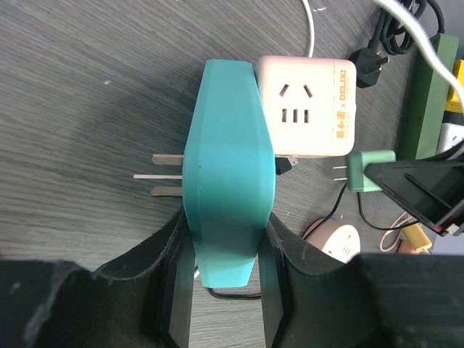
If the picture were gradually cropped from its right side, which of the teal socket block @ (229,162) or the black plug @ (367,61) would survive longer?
The teal socket block
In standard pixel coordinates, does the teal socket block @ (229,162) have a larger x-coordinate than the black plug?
No
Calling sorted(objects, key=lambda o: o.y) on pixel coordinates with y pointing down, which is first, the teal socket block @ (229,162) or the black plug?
The black plug
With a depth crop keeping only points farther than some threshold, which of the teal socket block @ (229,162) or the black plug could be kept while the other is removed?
The black plug
